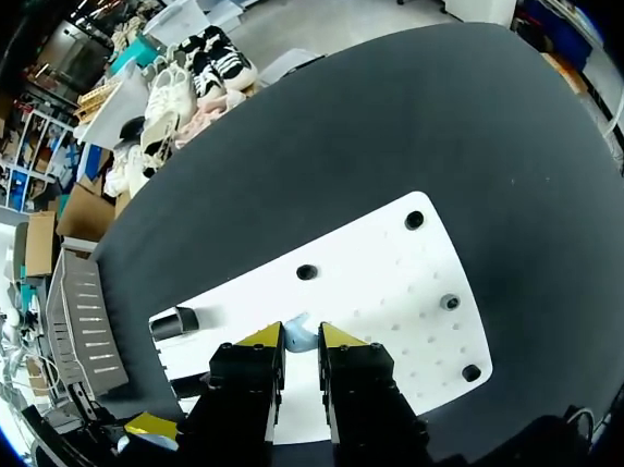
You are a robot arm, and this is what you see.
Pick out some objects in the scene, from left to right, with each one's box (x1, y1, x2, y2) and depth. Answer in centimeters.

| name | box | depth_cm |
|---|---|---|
| cardboard box | [114, 191, 131, 219] | 66.9 |
| white sneaker | [145, 70, 173, 127] | 56.3 |
| white perforated board | [156, 192, 492, 444] | 14.3 |
| white sneaker | [167, 63, 197, 128] | 57.1 |
| black sneaker | [181, 36, 225, 103] | 53.7 |
| black sneaker | [203, 26, 258, 91] | 51.4 |

